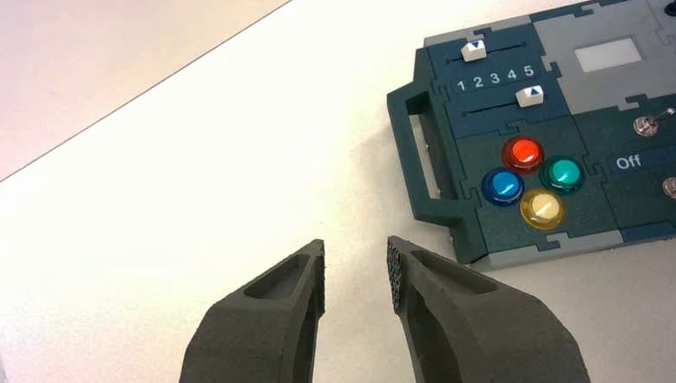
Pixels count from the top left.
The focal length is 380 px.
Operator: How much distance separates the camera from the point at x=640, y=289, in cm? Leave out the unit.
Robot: 35.1
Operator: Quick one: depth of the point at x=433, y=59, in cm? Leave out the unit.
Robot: 35.0
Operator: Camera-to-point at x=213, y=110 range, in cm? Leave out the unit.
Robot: 46.7
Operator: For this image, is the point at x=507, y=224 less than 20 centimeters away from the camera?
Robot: No.
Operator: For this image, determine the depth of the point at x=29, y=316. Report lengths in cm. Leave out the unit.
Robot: 41.7
